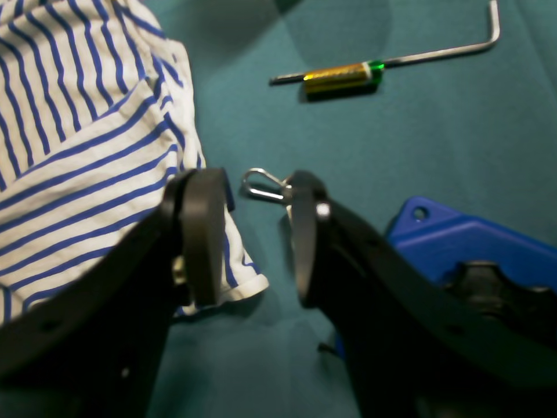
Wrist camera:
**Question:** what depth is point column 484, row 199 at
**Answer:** It's 20.2 centimeters away.

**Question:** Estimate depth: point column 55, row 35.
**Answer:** 25.3 centimeters, roughly.

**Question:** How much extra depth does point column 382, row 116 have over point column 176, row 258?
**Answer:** Point column 382, row 116 sits 12.8 centimeters further back.

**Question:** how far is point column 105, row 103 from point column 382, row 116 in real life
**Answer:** 21.0 centimeters

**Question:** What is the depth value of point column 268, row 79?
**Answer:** The camera is 22.8 centimeters from point column 268, row 79.

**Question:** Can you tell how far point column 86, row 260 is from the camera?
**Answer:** It's about 23.2 centimeters away.

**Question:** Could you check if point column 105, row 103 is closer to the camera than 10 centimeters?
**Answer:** no

